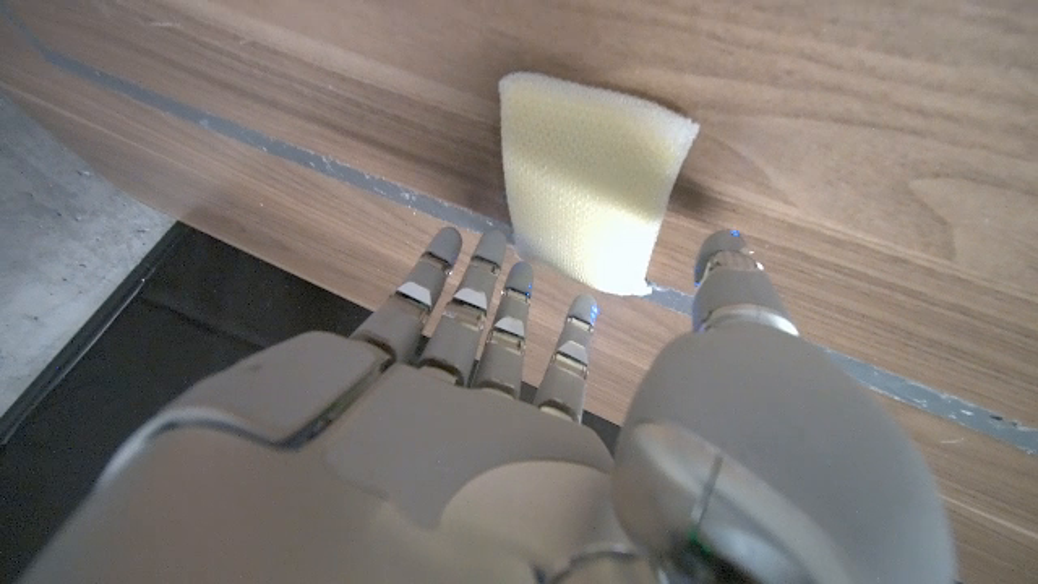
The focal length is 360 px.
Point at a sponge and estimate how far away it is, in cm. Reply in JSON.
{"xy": [591, 179], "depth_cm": 14.4}
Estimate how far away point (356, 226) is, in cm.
30.6
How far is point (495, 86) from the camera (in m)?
0.15
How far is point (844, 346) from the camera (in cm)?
18.4
